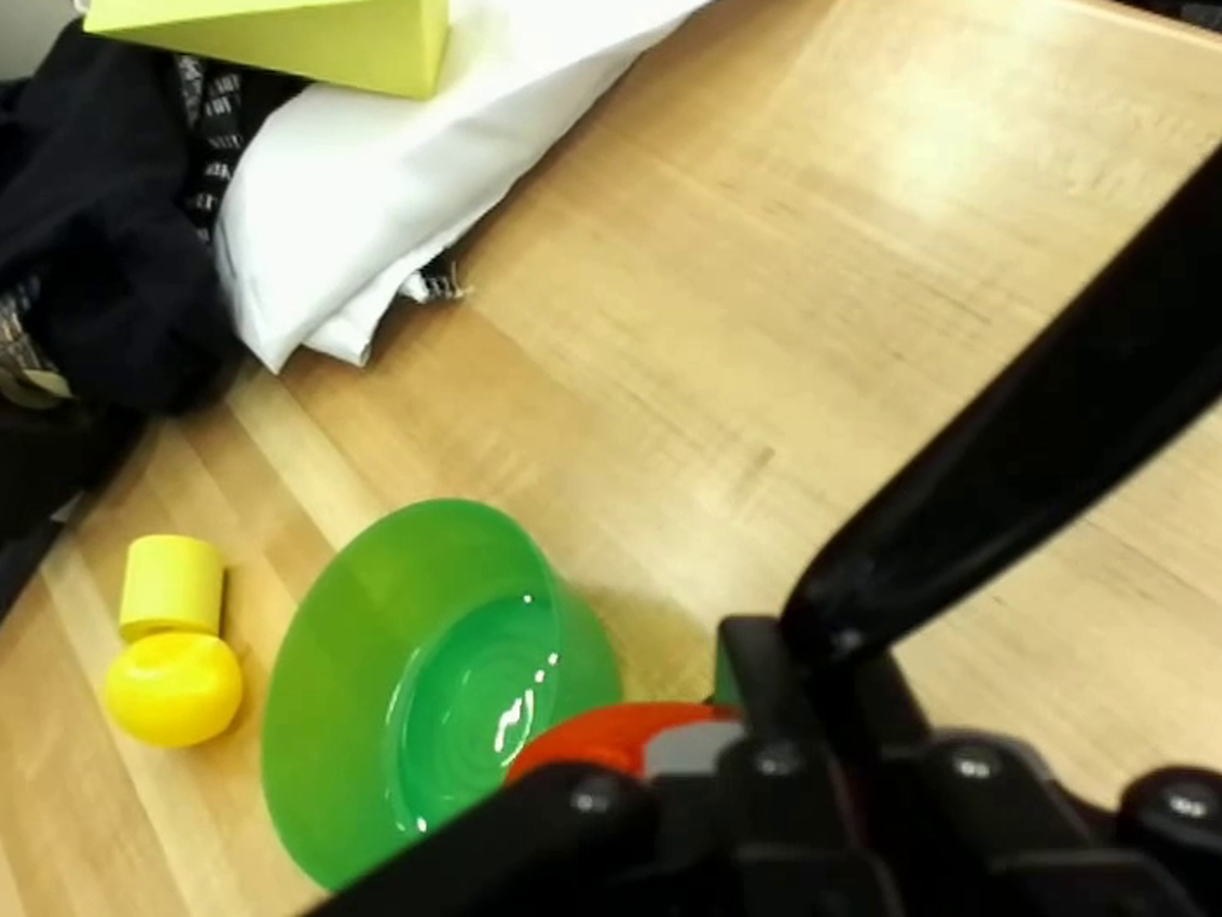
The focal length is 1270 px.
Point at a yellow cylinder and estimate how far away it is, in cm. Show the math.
Pixel: (175, 586)
Opposite edges: (121, 588), (223, 588)
Size in the image = 223 - 121 = 102 px
Physical size: about 3.8 cm
Distance from the camera = focal length * physical size / size in the image = 1270 * 3.8 / 102 = 47.3 cm
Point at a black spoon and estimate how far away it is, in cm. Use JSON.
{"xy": [1131, 328], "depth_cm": 10.1}
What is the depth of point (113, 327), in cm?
52.3
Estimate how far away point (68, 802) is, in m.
0.543
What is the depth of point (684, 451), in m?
0.397
